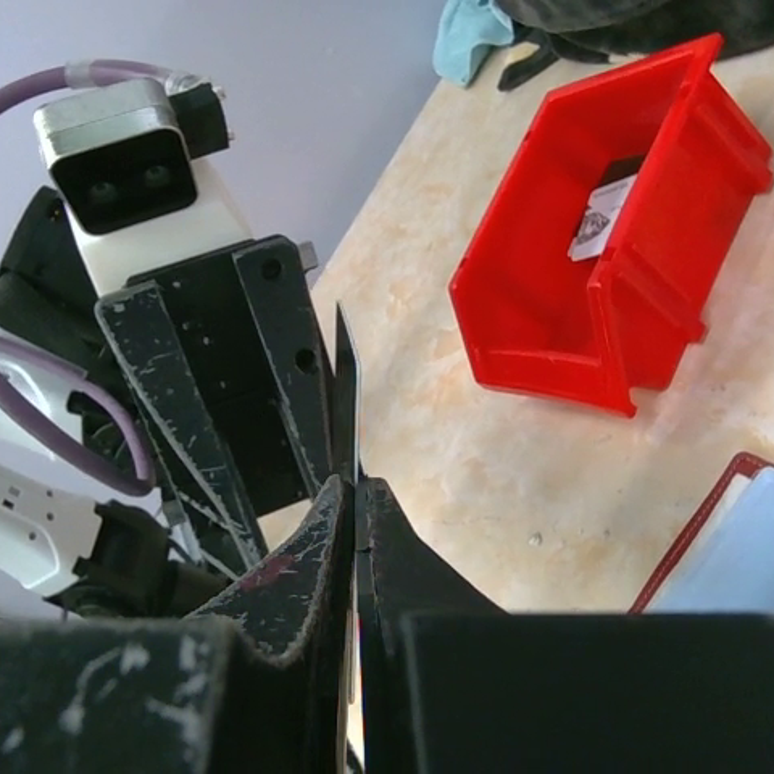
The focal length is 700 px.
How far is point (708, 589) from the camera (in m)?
0.28
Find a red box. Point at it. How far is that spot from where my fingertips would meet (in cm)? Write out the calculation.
Where the fingertips would meet: at (360, 488), depth ~ 14.9 cm
Red box: at (552, 313), depth ~ 43.0 cm
Forward = object depth - fingertip depth = 43.0 - 14.9 = 28.1 cm
Right of the fingertips ~ 11.0 cm
Down from the fingertips ~ -6.9 cm
Distance = sqrt(forward**2 + right**2 + down**2) = sqrt(28.1**2 + 11.0**2 + (-6.9)**2) = 31.0 cm
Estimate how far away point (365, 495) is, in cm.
12.8
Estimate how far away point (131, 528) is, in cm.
53.0
